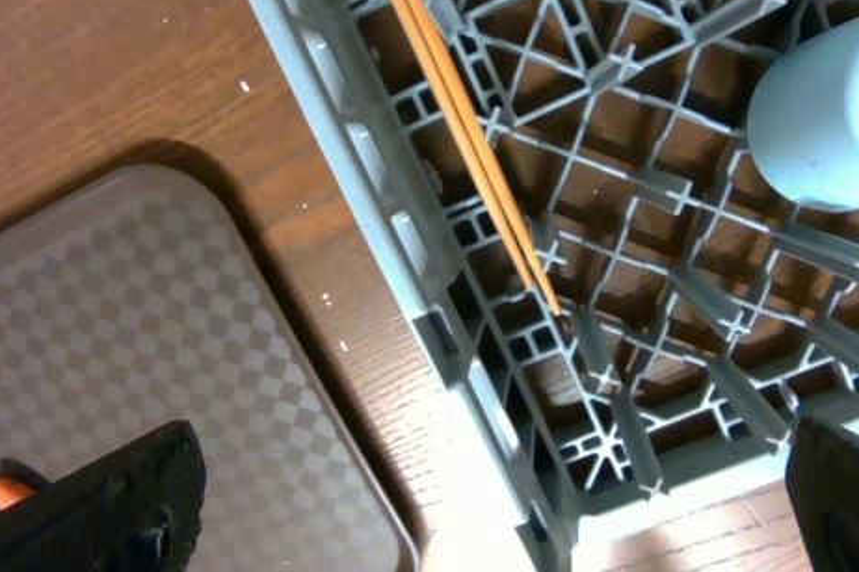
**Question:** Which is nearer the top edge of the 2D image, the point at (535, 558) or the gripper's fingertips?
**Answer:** The gripper's fingertips are closer to the top edge than the point at (535, 558).

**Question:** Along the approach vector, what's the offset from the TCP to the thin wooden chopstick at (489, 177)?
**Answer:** About 20.5 centimetres, forward only.

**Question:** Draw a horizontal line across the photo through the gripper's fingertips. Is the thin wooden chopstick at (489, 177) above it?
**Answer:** Yes.

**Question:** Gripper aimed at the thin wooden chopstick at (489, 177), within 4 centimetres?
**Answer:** yes

